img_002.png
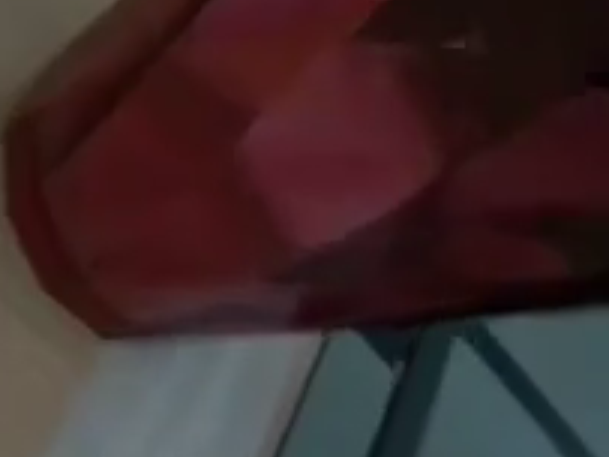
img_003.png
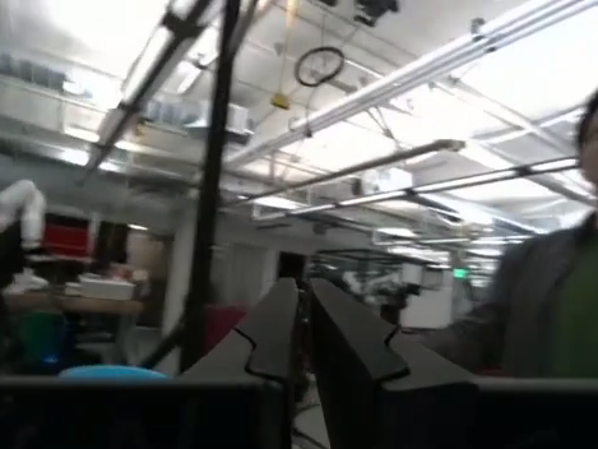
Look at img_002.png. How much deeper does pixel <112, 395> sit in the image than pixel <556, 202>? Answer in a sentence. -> Behind pixel <556, 202>, at a greater camera distance, sits pixel <112, 395>, by 7.1 centimeters.
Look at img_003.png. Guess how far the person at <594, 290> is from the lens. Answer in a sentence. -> From where the picture was taken, the person at <594, 290> is about 73.6 centimeters away.
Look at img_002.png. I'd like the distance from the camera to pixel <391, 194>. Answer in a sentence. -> Seen from the camera, pixel <391, 194> lies at a depth of 12.8 centimeters.
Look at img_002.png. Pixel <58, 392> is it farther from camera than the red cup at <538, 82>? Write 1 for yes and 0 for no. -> 1
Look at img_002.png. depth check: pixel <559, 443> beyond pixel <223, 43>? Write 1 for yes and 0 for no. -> 1
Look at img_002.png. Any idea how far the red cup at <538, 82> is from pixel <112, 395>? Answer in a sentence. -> Measured point to point, the red cup at <538, 82> and pixel <112, 395> are 10.8 centimeters apart.
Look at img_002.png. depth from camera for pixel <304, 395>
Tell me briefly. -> Pixel <304, 395> appears at a camera distance of 23.1 centimeters.
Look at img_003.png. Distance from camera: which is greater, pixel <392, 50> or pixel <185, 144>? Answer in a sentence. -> Seen from the camera, of pixel <392, 50> and pixel <185, 144> the further one is pixel <185, 144>.
